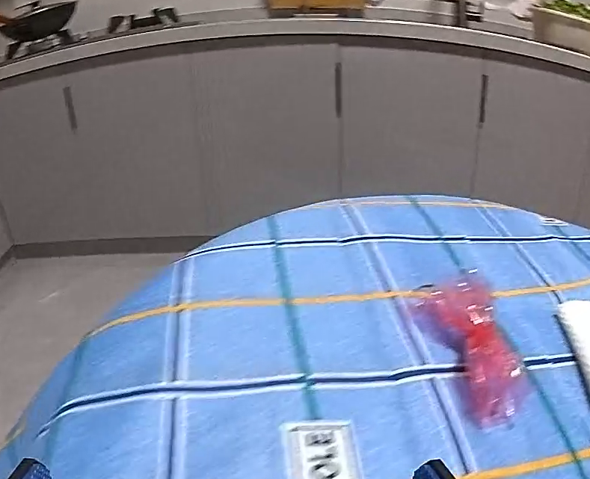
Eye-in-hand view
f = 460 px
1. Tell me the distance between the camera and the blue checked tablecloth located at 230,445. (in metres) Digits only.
0.22
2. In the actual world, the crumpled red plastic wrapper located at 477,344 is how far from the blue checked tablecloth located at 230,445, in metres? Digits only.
0.16
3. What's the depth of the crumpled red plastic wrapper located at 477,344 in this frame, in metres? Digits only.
0.27
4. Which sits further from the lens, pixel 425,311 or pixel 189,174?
pixel 189,174
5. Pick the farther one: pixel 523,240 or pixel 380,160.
pixel 380,160
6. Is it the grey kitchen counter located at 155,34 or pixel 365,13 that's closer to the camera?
grey kitchen counter located at 155,34
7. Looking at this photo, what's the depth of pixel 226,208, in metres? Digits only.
1.52
